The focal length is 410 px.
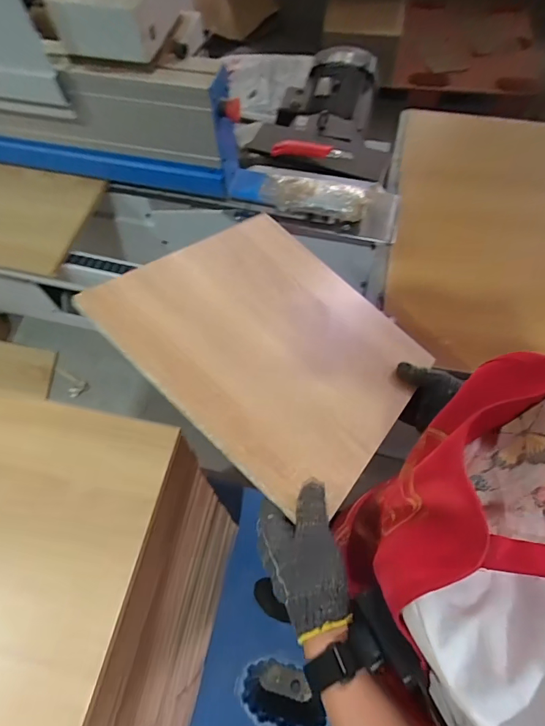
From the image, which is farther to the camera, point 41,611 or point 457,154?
point 457,154

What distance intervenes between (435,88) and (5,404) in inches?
98.35

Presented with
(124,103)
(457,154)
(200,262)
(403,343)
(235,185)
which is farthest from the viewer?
(457,154)

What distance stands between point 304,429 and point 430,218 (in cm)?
73.9

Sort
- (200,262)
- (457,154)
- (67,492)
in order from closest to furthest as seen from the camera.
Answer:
(67,492)
(200,262)
(457,154)

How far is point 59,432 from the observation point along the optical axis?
1.539 ft

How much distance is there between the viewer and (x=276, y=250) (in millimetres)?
646

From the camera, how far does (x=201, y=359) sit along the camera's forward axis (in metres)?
0.485

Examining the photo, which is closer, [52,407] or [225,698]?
[52,407]

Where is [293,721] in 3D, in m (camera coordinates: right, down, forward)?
(0.057, 0.963, 1.112)

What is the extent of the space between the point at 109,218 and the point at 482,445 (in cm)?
100.7

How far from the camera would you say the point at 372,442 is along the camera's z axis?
20.00 inches

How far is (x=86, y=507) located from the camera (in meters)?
0.440

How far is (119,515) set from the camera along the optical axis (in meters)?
0.436

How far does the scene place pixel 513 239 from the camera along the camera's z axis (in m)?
0.982

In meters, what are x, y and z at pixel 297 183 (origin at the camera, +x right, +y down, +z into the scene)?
(0.052, -0.369, 0.850)

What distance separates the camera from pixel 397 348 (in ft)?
2.062

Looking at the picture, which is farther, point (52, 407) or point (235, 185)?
point (235, 185)

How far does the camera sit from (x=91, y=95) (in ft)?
2.466

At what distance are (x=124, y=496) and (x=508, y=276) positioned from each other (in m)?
0.885

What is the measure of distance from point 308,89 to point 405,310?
0.705 metres

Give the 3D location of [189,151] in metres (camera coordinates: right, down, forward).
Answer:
(-0.164, -0.419, 0.821)

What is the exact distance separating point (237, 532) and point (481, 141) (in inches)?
50.02
